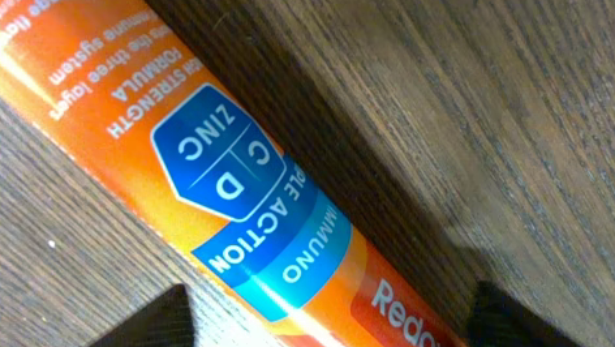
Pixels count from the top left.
(1) Give me the range from the camera to the surface at (68, 142). Roughly is fine. Reply in plain English.
Solution: From the viewpoint of this photo, the surface at (68, 142) is 7 centimetres away.
(2) Give me the range from the camera to the surface at (95, 154). Roughly is fine. Reply in plain English.
Solution: As far as I can tell, the surface at (95, 154) is 7 centimetres from the camera.
(3) What's the z-distance of the surface at (295, 269) from the camera? Roughly is fine. Reply in plain English.
Solution: The photo places the surface at (295, 269) at a depth of 8 centimetres.
(4) If I'm looking through this camera, how far away is the surface at (254, 285)? Roughly is fine. Reply in plain English.
Solution: The depth of the surface at (254, 285) is 8 centimetres.
(5) Can you tell how far the surface at (220, 61) is from the camera? Roughly is fine. Reply in plain English.
Solution: Along the camera's viewing axis, the surface at (220, 61) is 9 centimetres out.
(6) How far off is the surface at (220, 61) from the surface at (68, 142)? Roughly is fine. Reply in plain English.
Solution: The distance from the surface at (68, 142) to the surface at (220, 61) is 3 centimetres.
